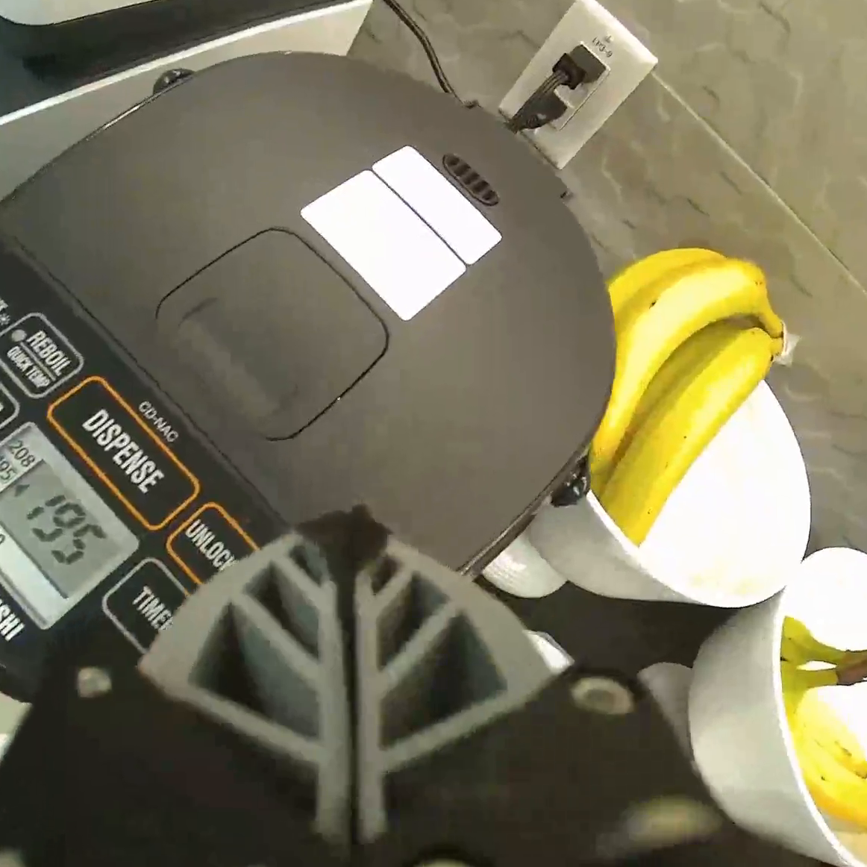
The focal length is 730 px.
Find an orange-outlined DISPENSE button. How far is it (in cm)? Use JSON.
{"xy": [96, 424], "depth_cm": 19.2}
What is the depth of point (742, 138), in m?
0.48
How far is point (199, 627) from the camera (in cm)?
8.7
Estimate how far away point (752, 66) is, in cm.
45.4
